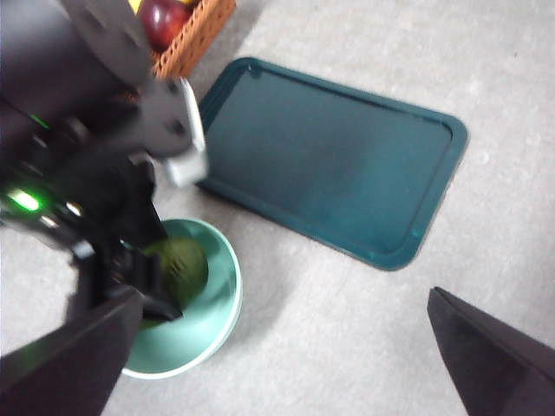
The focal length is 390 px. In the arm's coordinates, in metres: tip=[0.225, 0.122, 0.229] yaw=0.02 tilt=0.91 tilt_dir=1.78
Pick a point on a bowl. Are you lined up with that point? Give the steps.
Bowl: at (217, 321)
Where the gripper would land, going straight down: (345, 377)
Offset right in the image ~ -0.104 m
Offset up in the image ~ 0.043 m
Image right, in the arm's axes = (cos(yaw), sin(yaw)) = (cos(0.02), sin(0.02)) = (1.000, 0.020)
Image up, in the arm's axes = (-sin(yaw), cos(yaw)) = (-0.020, 1.000)
Move = offset right * image right + offset up * image up = -0.104 * (1.000, 0.020) + 0.043 * (-0.020, 1.000) = (-0.105, 0.041) m
Target = tip + move = (0.225, 0.122) + (-0.105, 0.041) = (0.120, 0.163) m
Length of the move = sqrt((-0.105)**2 + 0.041**2) = 0.113 m
Lined up (within 0.02 m)? 0.113 >= 0.02, so no
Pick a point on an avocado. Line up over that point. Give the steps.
Avocado: at (179, 265)
Where the gripper would land, going straight down: (345, 377)
Offset right in the image ~ -0.109 m
Offset up in the image ~ 0.067 m
Image right, in the arm's axes = (cos(yaw), sin(yaw)) = (cos(0.02), sin(0.02)) = (1.000, 0.020)
Image up, in the arm's axes = (-sin(yaw), cos(yaw)) = (-0.020, 1.000)
Move = offset right * image right + offset up * image up = -0.109 * (1.000, 0.020) + 0.067 * (-0.020, 1.000) = (-0.110, 0.065) m
Target = tip + move = (0.225, 0.122) + (-0.110, 0.065) = (0.115, 0.187) m
Length of the move = sqrt((-0.110)**2 + 0.065**2) = 0.128 m
Lined up before the move (within 0.02 m)? 0.128 >= 0.02, so no
